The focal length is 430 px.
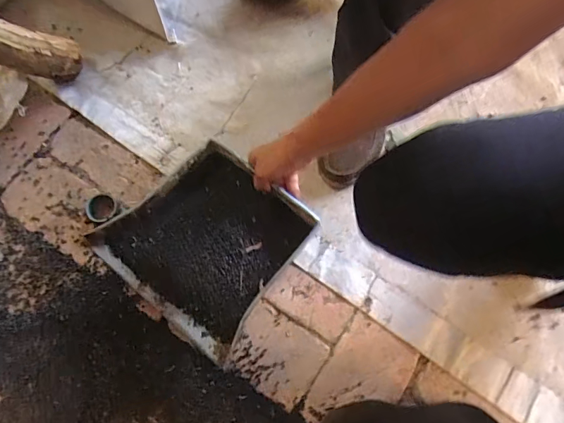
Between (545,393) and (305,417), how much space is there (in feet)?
1.111

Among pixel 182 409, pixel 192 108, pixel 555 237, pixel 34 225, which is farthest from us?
pixel 192 108

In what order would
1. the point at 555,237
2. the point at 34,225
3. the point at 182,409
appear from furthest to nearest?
the point at 34,225 → the point at 182,409 → the point at 555,237

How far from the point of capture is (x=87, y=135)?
0.714m

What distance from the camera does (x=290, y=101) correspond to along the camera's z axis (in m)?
0.736

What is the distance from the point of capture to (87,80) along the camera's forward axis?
2.413 ft

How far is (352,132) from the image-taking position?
485mm

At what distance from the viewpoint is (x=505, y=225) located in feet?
1.559

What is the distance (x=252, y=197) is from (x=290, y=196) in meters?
0.063

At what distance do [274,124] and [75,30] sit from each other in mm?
421

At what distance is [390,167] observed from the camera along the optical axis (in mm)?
468

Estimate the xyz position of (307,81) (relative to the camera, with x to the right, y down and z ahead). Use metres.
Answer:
(0.043, -0.226, 0.740)

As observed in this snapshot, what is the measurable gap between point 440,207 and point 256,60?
423 millimetres

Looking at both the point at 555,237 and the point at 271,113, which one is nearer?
the point at 555,237

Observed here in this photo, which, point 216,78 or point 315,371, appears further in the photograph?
point 216,78

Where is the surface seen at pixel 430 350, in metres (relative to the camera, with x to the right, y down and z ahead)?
(0.213, 0.199, 0.614)

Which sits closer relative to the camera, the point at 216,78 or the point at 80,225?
the point at 80,225

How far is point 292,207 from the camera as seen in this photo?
60.1 centimetres

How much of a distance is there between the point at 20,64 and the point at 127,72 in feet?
0.571

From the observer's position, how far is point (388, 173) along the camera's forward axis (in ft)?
1.546

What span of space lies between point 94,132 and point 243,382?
1.548 feet

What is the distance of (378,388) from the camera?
1.974 feet

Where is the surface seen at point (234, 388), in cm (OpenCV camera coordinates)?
(-6.7, 25.0, 60.1)
